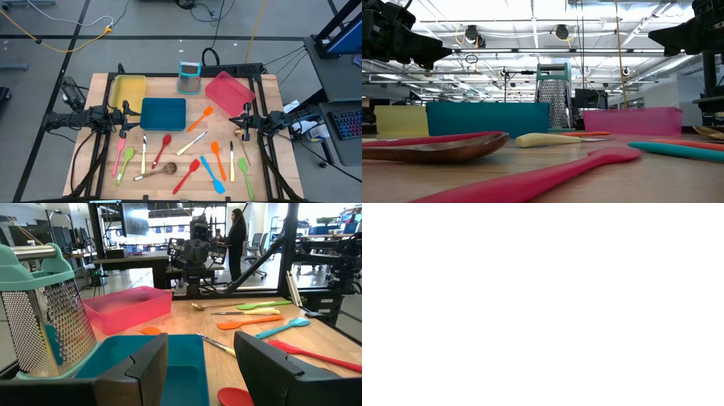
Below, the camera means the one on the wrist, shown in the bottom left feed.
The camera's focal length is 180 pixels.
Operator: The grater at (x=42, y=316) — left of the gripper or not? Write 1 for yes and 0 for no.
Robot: 1
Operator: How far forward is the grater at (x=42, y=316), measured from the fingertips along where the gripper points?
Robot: Approx. 7.6 in
